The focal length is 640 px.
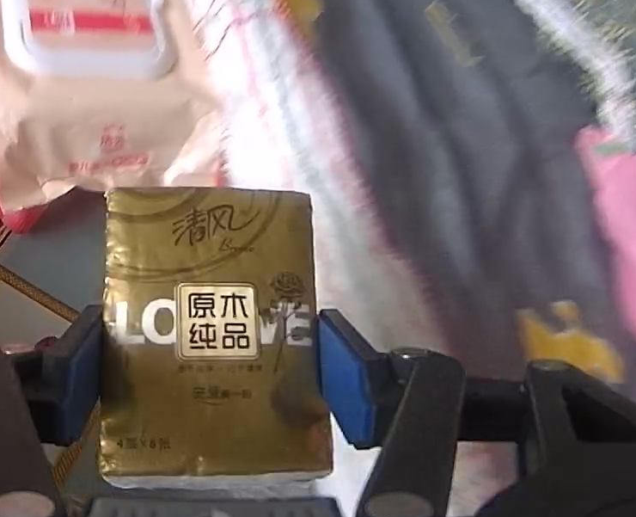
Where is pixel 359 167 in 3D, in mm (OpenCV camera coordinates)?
(19, -40, 281)

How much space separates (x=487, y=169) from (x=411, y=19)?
0.120 m

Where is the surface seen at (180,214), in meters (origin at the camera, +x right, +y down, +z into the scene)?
(-0.031, -0.010, 0.143)

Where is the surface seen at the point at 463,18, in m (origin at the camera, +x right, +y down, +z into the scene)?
(0.116, -0.178, 0.460)

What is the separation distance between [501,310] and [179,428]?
221 mm

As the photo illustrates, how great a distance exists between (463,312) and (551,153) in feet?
0.649

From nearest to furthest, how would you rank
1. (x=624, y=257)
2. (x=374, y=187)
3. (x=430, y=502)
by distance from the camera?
(x=430, y=502) < (x=374, y=187) < (x=624, y=257)

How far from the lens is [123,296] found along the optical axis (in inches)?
5.31

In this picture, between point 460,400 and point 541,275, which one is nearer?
point 460,400

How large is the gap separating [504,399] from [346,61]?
258 millimetres

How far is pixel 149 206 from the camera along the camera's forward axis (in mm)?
141

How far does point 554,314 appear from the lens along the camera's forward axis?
13.56 inches

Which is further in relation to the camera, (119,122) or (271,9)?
(271,9)

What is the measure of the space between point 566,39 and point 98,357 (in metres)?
0.509

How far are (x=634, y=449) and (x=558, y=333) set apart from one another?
0.917 ft

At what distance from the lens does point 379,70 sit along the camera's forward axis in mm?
343

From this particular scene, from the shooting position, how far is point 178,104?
0.267 metres

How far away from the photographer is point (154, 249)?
139 millimetres

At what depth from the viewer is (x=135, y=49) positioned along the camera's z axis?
263 mm

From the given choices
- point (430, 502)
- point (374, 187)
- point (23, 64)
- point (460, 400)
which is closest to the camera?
point (430, 502)

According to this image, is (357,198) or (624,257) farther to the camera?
(624,257)

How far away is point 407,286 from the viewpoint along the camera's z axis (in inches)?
10.43

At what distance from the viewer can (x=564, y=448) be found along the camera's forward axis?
7.7 centimetres
